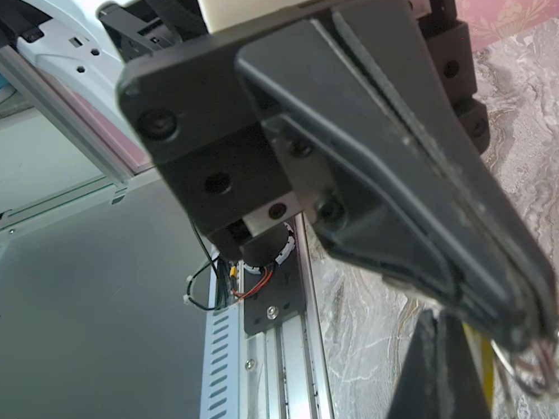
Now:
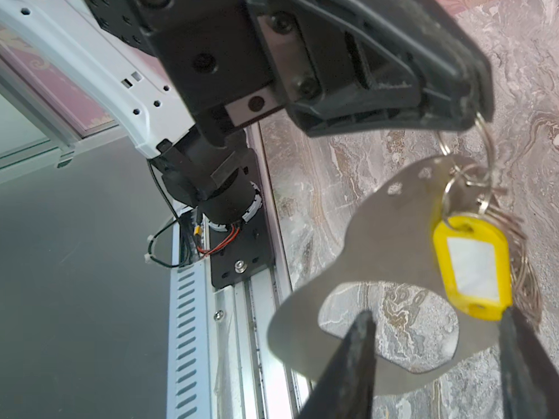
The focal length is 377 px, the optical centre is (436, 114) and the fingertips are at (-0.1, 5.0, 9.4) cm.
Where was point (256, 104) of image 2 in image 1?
[277, 210]
